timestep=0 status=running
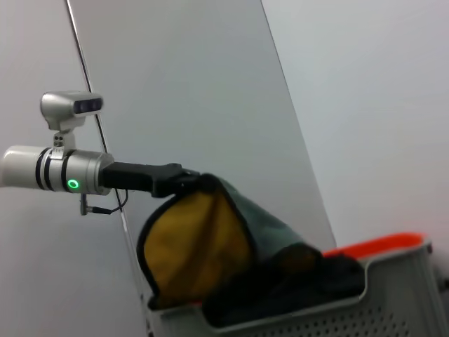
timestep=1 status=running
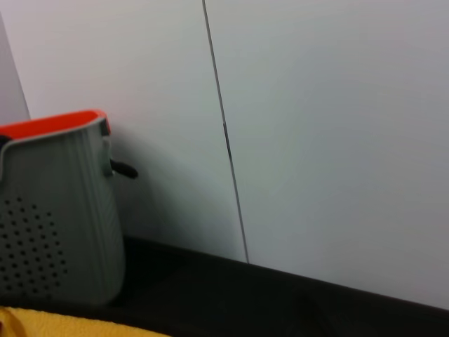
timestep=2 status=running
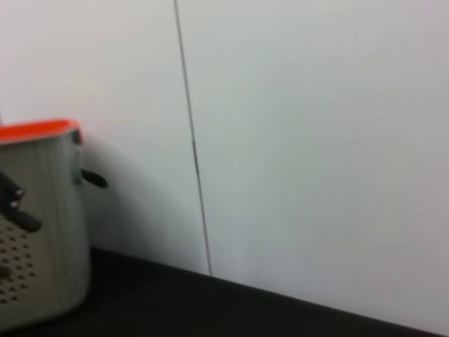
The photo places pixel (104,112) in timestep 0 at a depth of 0.725m.
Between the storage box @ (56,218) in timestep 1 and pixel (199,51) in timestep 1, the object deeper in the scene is pixel (199,51) in timestep 1.
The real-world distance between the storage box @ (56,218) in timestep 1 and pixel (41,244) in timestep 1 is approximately 0.028m.
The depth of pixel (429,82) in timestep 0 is 0.615m.
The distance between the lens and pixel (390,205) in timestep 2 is 0.414m.
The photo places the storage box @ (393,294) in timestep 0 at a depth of 0.479m.
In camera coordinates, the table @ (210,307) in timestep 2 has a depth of 0.499m.
